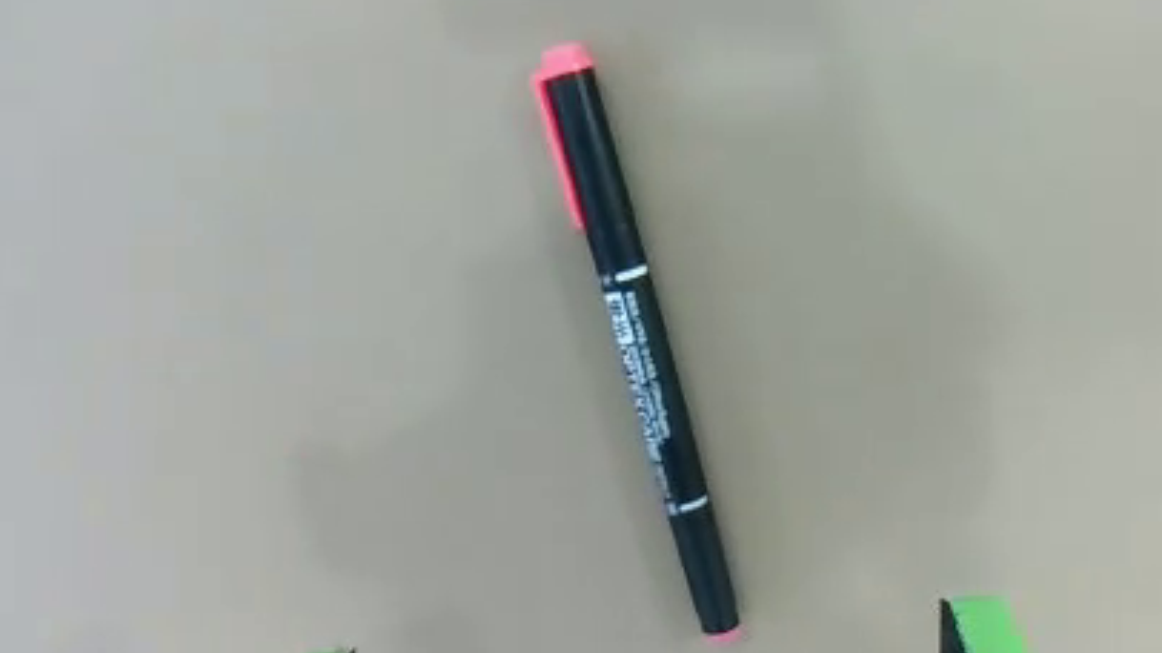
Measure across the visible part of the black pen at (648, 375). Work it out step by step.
Real size ~ 13.5 cm
Opposite edges: (555, 50), (724, 639)
Size in the image = sqrt((724 - 555)**2 + (639 - 50)**2) = 613 px
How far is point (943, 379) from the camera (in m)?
0.224
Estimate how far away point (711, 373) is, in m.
0.227
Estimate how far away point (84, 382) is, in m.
0.239
